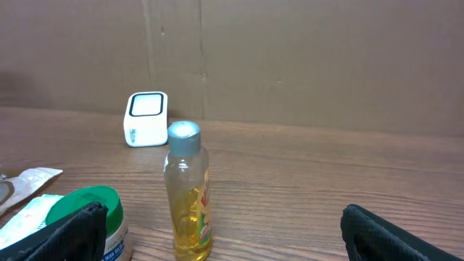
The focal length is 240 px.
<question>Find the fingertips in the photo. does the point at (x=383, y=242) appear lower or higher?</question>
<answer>lower</answer>
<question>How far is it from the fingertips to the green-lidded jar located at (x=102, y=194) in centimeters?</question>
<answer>roughly 21.2 cm</answer>
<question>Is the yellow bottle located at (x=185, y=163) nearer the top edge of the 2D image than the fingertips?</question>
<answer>yes</answer>
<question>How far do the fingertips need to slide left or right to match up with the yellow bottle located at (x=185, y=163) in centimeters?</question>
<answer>left by 4.3 cm</answer>
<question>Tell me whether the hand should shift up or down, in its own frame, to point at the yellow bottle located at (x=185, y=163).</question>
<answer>down</answer>
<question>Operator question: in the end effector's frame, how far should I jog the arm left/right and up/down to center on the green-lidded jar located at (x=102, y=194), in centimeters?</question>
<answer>left by 13.9 cm, down by 9.8 cm</answer>
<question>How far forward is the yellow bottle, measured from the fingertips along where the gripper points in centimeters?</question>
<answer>roughly 11.9 cm</answer>
